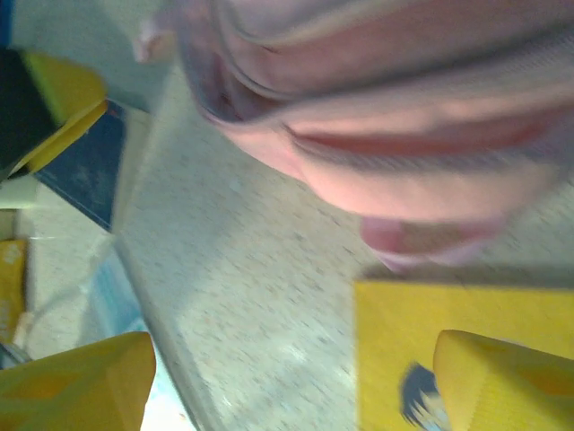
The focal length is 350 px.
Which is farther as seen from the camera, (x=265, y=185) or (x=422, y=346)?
(x=265, y=185)

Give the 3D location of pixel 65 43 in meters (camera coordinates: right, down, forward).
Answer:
(-0.272, -0.215, 0.425)

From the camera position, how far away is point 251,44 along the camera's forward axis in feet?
0.683

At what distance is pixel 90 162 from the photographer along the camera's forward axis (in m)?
0.375

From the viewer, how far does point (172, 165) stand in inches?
12.83

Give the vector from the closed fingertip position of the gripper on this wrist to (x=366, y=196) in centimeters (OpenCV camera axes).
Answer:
(3.7, -4.6, 7.9)

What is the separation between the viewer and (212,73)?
0.230 meters

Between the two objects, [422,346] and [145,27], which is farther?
[145,27]

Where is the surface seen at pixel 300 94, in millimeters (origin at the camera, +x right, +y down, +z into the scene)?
(7, -73, 205)

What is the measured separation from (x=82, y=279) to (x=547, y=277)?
434 mm

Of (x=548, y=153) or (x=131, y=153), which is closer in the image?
(x=548, y=153)

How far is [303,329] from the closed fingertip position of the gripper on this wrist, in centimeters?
16.9

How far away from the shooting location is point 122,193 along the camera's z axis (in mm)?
356

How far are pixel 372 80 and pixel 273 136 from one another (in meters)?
0.059

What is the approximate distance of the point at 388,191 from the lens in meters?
0.162

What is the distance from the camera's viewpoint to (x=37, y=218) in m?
0.458

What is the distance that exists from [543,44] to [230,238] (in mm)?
230

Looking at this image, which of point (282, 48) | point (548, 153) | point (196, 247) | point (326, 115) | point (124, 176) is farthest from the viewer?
point (124, 176)

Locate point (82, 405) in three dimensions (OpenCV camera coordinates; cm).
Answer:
(-3.8, 3.4, 6.4)

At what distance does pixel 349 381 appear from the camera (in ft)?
0.778

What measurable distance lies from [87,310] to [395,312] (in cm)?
34.8

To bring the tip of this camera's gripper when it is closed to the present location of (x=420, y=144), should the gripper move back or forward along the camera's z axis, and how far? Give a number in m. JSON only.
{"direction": "forward", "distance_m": 0.064}

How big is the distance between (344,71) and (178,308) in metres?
0.248

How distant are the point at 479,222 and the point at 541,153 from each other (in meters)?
0.065

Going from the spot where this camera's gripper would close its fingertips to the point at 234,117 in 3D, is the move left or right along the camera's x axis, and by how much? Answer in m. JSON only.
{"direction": "left", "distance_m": 0.033}

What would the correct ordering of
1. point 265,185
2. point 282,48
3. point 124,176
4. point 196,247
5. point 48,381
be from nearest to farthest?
point 48,381 < point 282,48 < point 265,185 < point 196,247 < point 124,176

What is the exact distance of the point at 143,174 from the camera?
1.139 ft
